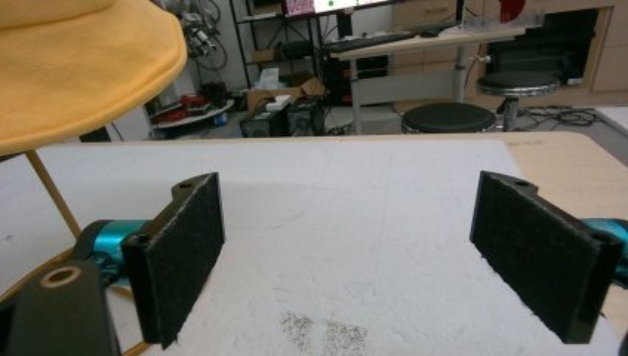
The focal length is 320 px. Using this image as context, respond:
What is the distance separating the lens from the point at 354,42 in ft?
5.20

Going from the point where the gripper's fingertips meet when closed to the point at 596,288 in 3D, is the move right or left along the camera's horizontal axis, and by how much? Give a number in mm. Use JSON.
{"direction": "right", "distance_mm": 46}

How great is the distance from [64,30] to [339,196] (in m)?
0.24

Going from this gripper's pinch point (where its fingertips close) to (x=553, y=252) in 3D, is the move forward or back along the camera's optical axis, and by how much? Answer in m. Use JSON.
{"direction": "back", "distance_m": 0.043}

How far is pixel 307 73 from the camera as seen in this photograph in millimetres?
3102

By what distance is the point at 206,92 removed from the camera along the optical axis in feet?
10.92

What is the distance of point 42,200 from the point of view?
1.378ft

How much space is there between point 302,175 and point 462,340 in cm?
23.6

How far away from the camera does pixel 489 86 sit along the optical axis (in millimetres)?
1459

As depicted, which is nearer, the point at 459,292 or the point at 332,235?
the point at 459,292

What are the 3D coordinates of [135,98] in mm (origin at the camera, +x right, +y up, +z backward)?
(-79, 35, -142)

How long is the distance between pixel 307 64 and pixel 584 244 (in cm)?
343.7

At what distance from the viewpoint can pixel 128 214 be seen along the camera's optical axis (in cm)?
34.3

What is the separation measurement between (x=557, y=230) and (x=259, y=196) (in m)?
0.29

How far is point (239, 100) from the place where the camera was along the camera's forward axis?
11.335ft

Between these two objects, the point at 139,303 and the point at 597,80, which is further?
the point at 597,80

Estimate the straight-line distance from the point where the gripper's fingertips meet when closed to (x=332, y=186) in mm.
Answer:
226

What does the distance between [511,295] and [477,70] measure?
2.65m

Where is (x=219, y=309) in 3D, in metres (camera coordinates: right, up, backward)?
(-0.062, -0.086, -0.210)

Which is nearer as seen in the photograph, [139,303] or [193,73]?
[139,303]

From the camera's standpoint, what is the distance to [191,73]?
3.39m

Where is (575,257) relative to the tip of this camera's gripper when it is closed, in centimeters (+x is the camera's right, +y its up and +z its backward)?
(4.3, -0.9, 4.9)

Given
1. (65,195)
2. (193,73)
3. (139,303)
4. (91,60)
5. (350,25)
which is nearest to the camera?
(139,303)

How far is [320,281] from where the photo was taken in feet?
0.72

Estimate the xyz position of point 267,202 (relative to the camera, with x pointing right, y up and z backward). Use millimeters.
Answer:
(-47, -25, -325)

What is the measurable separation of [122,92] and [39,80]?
0.091 ft

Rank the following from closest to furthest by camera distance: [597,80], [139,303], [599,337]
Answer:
[139,303], [599,337], [597,80]
